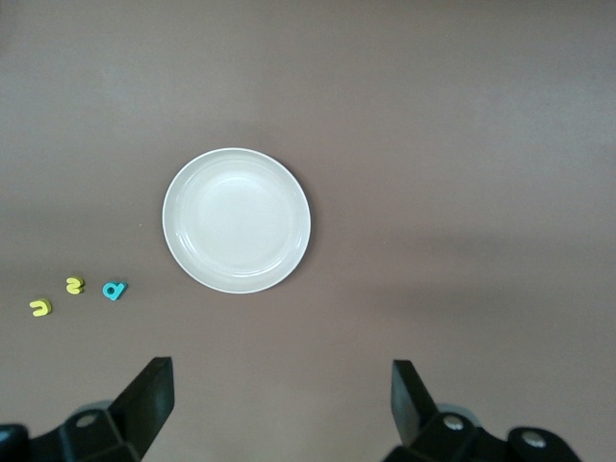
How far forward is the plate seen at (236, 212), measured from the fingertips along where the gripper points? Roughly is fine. Estimated 0.36m.
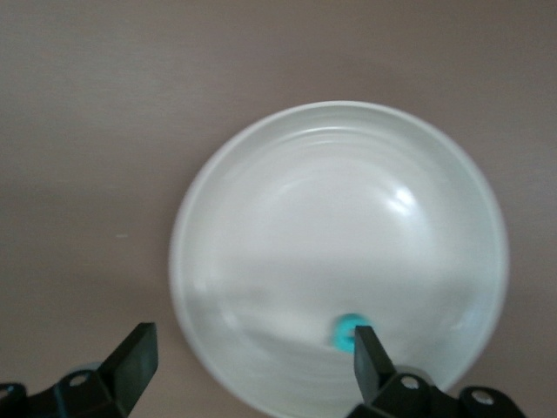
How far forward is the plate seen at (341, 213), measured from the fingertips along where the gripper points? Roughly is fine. Estimated 0.06m.
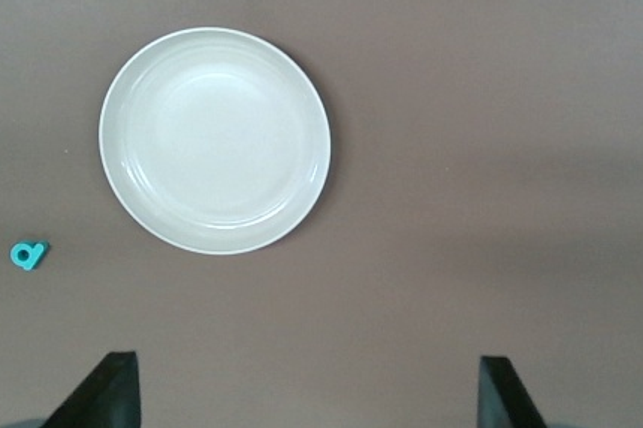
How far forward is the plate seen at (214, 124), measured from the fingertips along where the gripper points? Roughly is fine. Estimated 0.36m.
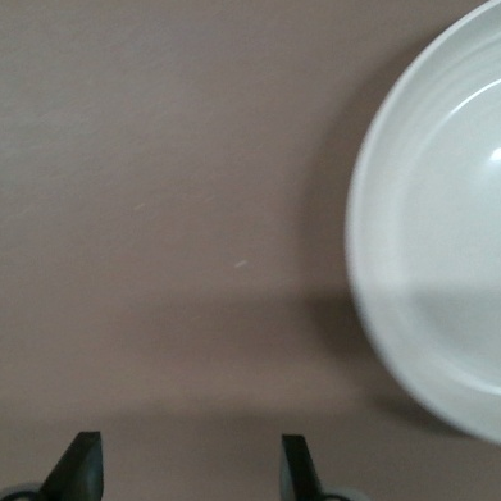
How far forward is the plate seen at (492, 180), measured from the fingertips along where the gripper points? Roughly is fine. Estimated 0.07m.
